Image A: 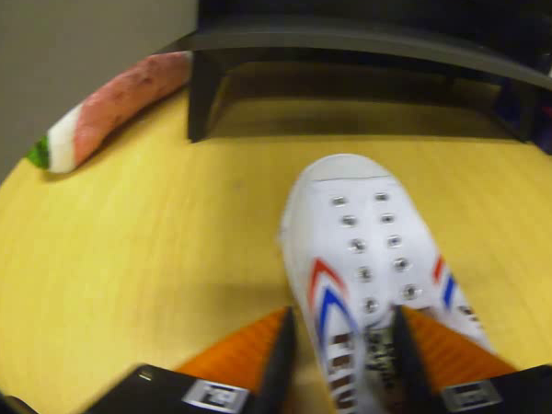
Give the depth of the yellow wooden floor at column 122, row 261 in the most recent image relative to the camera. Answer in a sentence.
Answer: The depth of the yellow wooden floor at column 122, row 261 in the most recent image is 192 mm.
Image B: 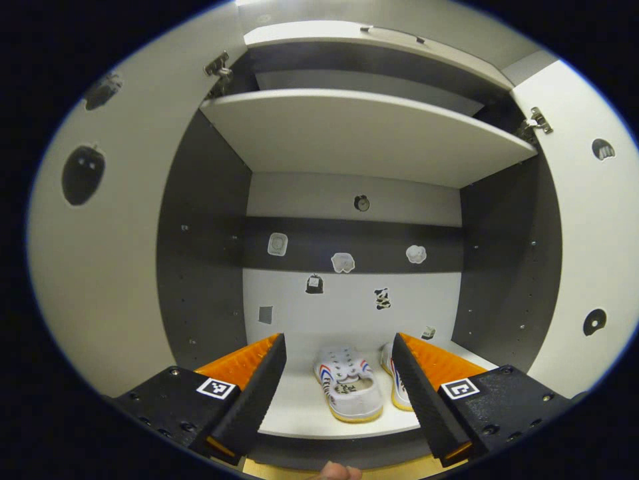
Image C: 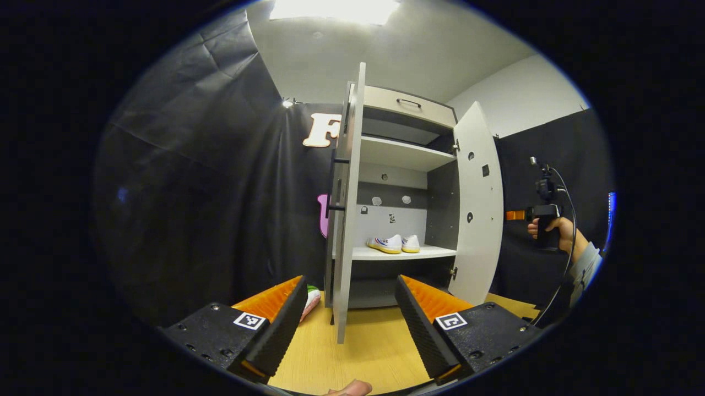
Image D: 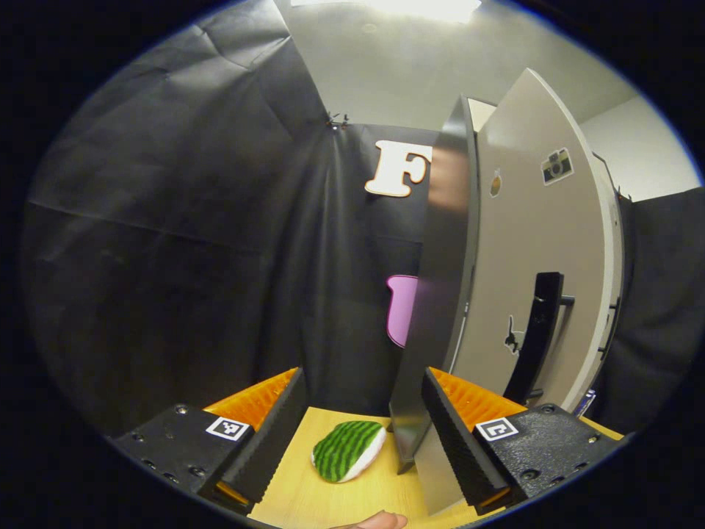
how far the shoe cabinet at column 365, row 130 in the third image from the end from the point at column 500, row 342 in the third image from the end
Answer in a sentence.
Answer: The distance of the shoe cabinet at column 365, row 130 in the third image from the end from the point at column 500, row 342 in the third image from the end is about 457 mm.
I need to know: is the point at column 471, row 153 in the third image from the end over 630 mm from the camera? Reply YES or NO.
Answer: NO.
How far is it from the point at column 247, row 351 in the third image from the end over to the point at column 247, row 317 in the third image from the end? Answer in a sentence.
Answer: Taking depth into account, the point at column 247, row 351 in the third image from the end and the point at column 247, row 317 in the third image from the end are 320 mm apart.
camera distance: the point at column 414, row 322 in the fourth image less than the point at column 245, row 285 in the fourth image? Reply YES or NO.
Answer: NO.
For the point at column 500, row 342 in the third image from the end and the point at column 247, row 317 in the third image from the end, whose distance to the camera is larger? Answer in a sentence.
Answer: In terms of distance to the camera, between the point at column 500, row 342 in the third image from the end and the point at column 247, row 317 in the third image from the end the larger belongs to the point at column 247, row 317 in the third image from the end.
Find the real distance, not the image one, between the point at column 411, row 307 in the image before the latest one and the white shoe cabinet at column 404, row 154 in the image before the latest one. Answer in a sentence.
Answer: The vector from the point at column 411, row 307 in the image before the latest one to the white shoe cabinet at column 404, row 154 in the image before the latest one has a length of 699 mm.
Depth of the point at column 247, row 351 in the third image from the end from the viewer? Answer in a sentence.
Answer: Along the camera's viewing axis, the point at column 247, row 351 in the third image from the end is 112 mm out.
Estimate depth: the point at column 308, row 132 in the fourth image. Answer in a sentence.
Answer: The depth of the point at column 308, row 132 in the fourth image is 665 mm.
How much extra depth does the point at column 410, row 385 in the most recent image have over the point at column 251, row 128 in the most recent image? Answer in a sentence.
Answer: Compared with the point at column 251, row 128 in the most recent image, the point at column 410, row 385 in the most recent image is farther from the lens by 87 mm.
